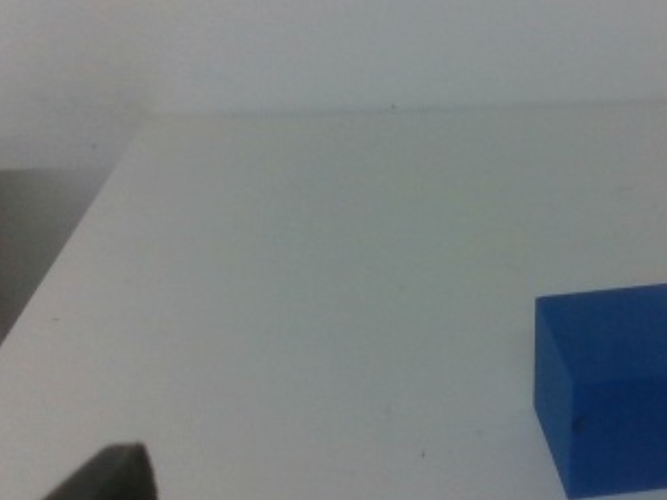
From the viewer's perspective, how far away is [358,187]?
21.79 inches

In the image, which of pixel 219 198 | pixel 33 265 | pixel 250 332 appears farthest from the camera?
pixel 33 265

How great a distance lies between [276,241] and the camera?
0.506 m

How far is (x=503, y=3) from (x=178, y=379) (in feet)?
1.073

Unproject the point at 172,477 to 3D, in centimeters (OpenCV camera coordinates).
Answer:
(-5.8, 8.2, 36.1)

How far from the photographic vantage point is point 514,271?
45.8cm

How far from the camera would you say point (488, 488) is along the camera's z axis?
0.337 m

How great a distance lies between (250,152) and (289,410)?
0.848ft

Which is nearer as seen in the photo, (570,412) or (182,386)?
(570,412)

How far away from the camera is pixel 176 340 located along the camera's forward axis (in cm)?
43.7

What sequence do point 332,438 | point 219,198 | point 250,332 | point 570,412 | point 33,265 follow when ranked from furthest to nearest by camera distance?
point 33,265 → point 219,198 → point 250,332 → point 332,438 → point 570,412

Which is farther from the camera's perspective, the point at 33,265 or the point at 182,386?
the point at 33,265

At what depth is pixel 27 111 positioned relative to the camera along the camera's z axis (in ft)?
2.224

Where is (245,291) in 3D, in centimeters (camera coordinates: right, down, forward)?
(-4.1, 1.9, 46.7)

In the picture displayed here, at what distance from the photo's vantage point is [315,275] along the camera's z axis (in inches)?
18.59

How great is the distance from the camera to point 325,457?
360 mm

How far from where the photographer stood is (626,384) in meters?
0.299

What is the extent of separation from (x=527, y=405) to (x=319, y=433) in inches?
3.17

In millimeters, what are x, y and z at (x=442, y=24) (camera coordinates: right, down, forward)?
(69, -142, 613)

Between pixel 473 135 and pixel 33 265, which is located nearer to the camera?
pixel 473 135

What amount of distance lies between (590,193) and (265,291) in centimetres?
18.5

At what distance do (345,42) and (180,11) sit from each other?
0.104m

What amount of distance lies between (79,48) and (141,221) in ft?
0.553
